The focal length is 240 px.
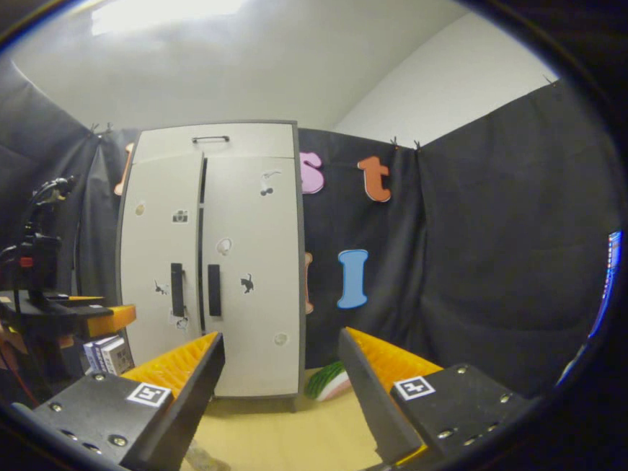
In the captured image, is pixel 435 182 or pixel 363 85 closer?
pixel 435 182

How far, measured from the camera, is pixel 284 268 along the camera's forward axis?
0.589 meters

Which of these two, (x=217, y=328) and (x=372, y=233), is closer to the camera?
(x=217, y=328)

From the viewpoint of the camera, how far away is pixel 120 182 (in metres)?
0.719

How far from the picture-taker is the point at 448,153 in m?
1.088

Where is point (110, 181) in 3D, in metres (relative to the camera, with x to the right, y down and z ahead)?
(-0.884, -0.285, 0.703)

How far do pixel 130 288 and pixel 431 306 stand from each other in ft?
4.195

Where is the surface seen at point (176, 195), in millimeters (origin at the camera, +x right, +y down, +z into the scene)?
(-367, -125, 535)

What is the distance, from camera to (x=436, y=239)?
112.1 cm

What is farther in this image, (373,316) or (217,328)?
(373,316)

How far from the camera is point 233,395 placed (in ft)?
1.612

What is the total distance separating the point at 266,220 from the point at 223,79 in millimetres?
2017

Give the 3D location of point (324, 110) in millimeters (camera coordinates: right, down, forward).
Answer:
(183, -1612, 2304)

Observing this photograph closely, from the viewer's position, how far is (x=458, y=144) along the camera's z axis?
3.328 ft

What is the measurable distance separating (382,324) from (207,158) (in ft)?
3.604

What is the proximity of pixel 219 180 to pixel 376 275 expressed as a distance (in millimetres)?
850

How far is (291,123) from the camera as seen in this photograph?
680 millimetres

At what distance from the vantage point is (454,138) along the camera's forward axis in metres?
1.035

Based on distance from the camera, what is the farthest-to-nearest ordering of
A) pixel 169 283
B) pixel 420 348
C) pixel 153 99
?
pixel 153 99, pixel 420 348, pixel 169 283

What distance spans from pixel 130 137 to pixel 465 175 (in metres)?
1.680

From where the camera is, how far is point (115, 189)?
2.321 ft

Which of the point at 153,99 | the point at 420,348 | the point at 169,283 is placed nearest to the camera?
the point at 169,283

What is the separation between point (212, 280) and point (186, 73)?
7.131 ft
